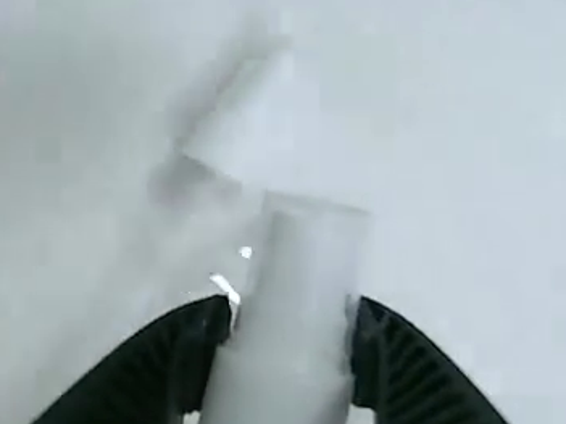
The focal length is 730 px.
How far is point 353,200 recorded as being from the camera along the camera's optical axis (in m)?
0.213

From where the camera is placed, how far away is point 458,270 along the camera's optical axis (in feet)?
0.710

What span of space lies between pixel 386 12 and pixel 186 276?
0.096 meters

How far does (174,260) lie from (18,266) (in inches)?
1.73

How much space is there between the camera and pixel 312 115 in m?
0.212

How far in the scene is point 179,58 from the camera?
0.210 meters

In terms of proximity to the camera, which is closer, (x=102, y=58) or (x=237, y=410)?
(x=237, y=410)

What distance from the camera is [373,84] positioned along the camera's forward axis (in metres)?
0.213

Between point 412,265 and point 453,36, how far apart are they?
0.068 meters

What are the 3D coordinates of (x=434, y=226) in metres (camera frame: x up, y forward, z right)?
(-0.004, 0.215, 0.045)

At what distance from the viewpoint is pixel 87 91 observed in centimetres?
20.9

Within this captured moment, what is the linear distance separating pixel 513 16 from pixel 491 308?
0.286ft

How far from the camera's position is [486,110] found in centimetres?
21.5

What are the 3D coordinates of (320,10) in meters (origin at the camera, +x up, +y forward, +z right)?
(0.058, 0.212, 0.011)

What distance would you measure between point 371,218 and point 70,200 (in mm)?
87

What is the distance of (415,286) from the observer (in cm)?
21.6

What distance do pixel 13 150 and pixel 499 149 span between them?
0.140m

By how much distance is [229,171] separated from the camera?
210mm

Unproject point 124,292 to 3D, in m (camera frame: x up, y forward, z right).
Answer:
(-0.023, 0.211, -0.046)

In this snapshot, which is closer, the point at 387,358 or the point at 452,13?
the point at 387,358
